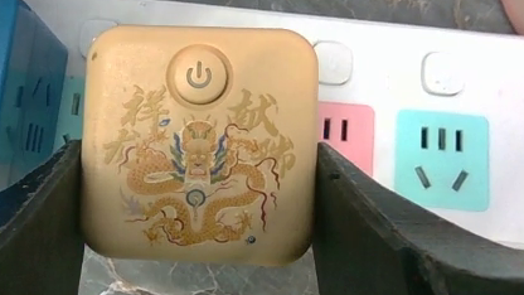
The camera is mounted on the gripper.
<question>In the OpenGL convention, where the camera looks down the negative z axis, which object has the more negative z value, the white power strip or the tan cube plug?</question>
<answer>the white power strip</answer>
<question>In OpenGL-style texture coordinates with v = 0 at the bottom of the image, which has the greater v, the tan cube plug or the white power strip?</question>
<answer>the tan cube plug</answer>
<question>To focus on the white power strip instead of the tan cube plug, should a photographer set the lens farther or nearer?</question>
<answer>farther</answer>
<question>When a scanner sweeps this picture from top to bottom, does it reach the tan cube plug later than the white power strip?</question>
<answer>no</answer>
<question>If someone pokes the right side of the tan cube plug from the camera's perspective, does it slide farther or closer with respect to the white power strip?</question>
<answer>farther</answer>
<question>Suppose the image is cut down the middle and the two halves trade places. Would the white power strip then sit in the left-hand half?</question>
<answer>yes</answer>
